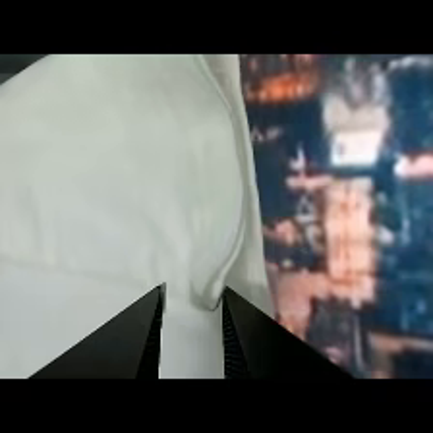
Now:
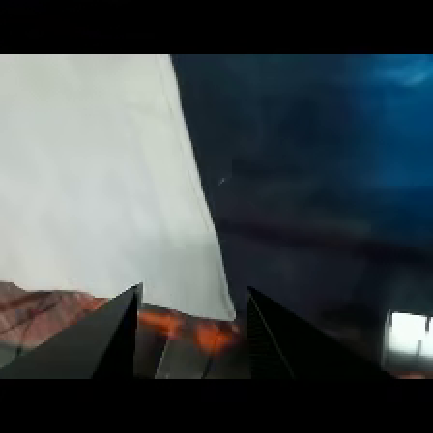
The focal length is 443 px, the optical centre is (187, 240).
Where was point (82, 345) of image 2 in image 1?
on the gripper
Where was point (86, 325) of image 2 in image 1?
on the gripper
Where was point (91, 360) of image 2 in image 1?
on the gripper
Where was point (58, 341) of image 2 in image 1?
on the gripper
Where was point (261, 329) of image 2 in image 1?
on the gripper
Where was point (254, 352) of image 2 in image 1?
on the gripper
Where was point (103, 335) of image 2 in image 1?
on the gripper
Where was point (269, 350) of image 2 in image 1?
on the gripper
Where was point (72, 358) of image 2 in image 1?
on the gripper
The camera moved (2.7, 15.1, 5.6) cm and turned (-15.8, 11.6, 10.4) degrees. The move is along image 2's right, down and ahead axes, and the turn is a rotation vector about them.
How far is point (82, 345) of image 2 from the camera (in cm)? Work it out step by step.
Same point in image 1: it moves with the camera, so can't triangulate
Depth by eye ≈ 13.5 cm
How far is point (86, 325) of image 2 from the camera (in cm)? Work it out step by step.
Same point in image 1: it moves with the camera, so can't triangulate
Depth by eye ≈ 15.0 cm
